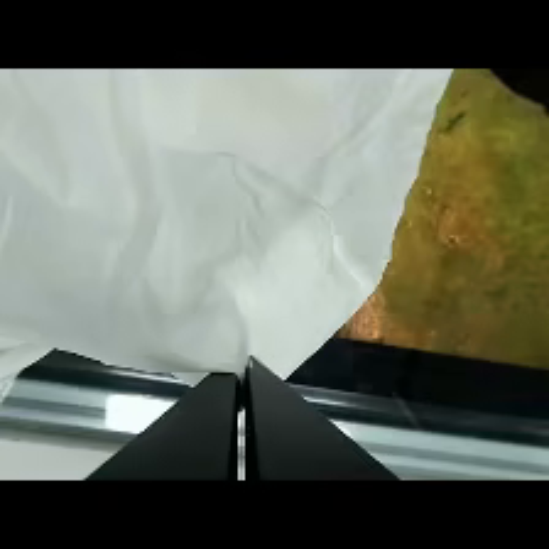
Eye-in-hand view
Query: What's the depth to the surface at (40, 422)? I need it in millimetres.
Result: 401 millimetres
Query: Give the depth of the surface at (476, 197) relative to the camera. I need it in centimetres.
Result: 36.9 centimetres
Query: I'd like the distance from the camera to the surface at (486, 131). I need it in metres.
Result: 0.355 metres
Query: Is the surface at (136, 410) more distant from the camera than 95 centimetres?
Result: no
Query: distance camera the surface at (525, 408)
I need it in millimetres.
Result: 422 millimetres
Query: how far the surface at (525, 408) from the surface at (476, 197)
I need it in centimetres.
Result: 16.8 centimetres
